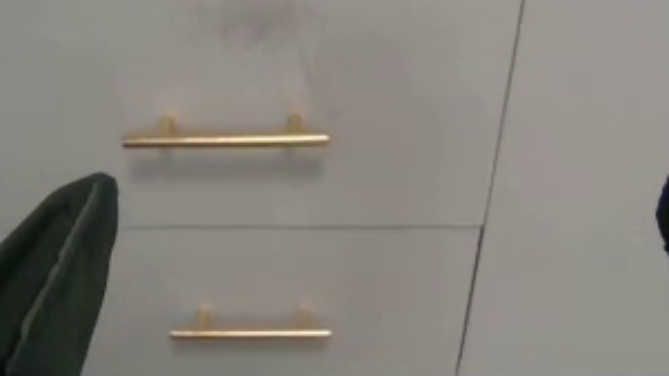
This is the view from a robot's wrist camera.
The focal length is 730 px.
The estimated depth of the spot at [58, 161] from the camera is 0.577 m.
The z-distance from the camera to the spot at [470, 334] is 0.737 m.
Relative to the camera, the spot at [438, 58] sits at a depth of 0.524 m.
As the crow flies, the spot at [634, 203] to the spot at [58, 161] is 0.478 m.
